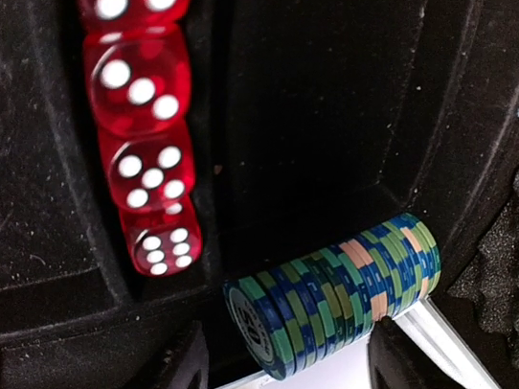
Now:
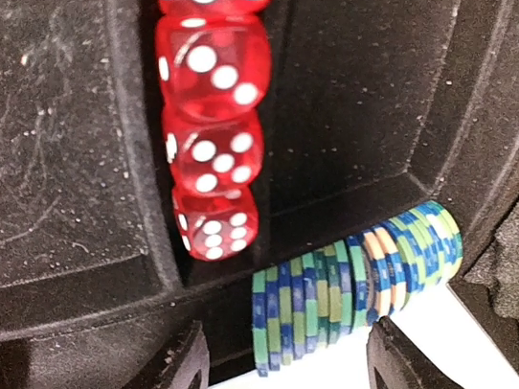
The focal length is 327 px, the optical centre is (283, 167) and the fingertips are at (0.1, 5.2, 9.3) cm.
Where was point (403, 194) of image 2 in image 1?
[374, 206]
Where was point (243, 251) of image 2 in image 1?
[192, 267]
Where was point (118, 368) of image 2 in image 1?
[85, 380]
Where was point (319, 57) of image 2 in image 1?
[264, 65]
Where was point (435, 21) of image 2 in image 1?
[398, 23]
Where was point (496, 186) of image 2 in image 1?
[473, 197]
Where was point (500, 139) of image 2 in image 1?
[475, 146]
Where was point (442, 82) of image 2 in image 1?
[412, 88]
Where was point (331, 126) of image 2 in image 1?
[287, 138]
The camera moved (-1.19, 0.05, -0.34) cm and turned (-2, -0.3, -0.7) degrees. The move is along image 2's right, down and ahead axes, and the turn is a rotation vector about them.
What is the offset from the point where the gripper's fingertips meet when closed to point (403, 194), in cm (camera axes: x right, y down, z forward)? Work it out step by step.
Match in image 1: (374, 206)
Lens distortion: too large to triangulate
Estimated depth ≈ 11.5 cm
Right of the camera ≈ 4.4 cm
Down from the camera ≈ 1.0 cm
Offset = (right, down, depth) − fingertips = (4.4, 1.0, 11.5) − (0.1, 5.2, 9.3) = (4.3, -4.2, 2.2) cm
Between the fingers? no
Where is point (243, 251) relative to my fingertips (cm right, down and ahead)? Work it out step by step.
Match in image 1: (192, 267)
Lens distortion: too large to triangulate
Estimated depth ≈ 8.5 cm
Right of the camera = (x − centre x) × depth ÷ focal length = (243 − 283) × 8.5 ÷ 327 = -1.0 cm
Down from the camera = (y − centre y) × depth ÷ focal length = (251 − 167) × 8.5 ÷ 327 = 2.2 cm
Offset = (right, down, depth) − fingertips = (-1.0, 2.2, 8.5) − (0.1, 5.2, 9.3) = (-1.1, -3.0, -0.8) cm
Between the fingers? no
